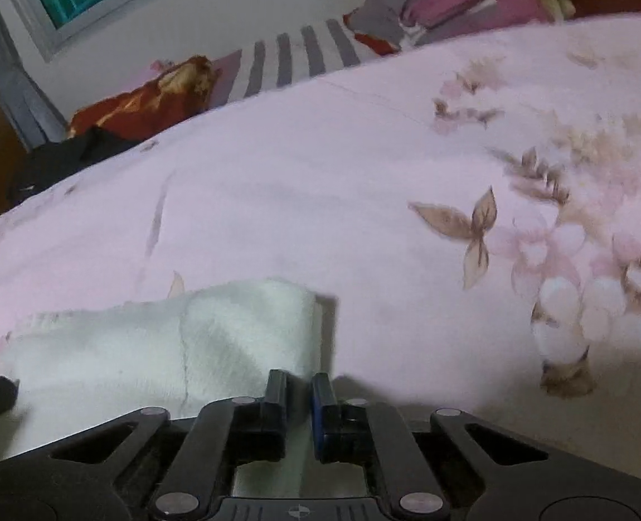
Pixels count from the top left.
Looking at this photo, what's the depth of the garment at (166,343)?
roughly 6.2 in
Can you tell how far the surface at (176,248) is from the camera?
roughly 10.2 in
How far away from the viewer does the surface at (133,336) sit?
roughly 6.5 in
Any idea how far the garment at (166,343) is from the surface at (294,27)?
roughly 68.3 in
Nearer to camera: the surface at (605,397), or the surface at (294,27)?
the surface at (605,397)
Pick the nearer of the surface at (194,170) and the surface at (261,349).
the surface at (261,349)
Give the depth of the surface at (151,179) relative to the camera.
roughly 13.1 in
Calculate the distance from the surface at (176,248) to the surface at (194,170).
roughly 3.4 in
